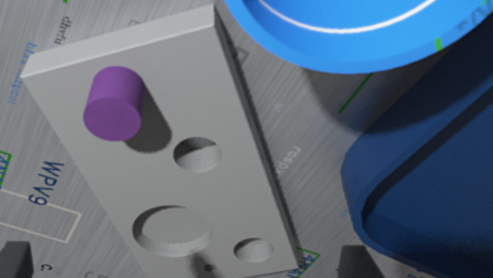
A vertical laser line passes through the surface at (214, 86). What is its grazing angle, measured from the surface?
90 degrees
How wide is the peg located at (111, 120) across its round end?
2.3 cm
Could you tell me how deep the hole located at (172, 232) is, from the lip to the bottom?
0.9 cm
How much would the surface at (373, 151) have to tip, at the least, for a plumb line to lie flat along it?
0 degrees
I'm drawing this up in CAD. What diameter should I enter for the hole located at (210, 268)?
0.7 cm
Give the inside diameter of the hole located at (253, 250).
2.2 cm
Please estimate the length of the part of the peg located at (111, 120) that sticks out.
2.2 cm
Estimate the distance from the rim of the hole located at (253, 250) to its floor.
1.3 cm
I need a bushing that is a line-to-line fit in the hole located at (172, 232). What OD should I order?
4.4 cm
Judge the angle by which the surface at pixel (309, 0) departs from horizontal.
86 degrees
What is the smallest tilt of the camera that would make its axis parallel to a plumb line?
42 degrees
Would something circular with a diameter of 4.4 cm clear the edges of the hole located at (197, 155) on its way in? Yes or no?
no
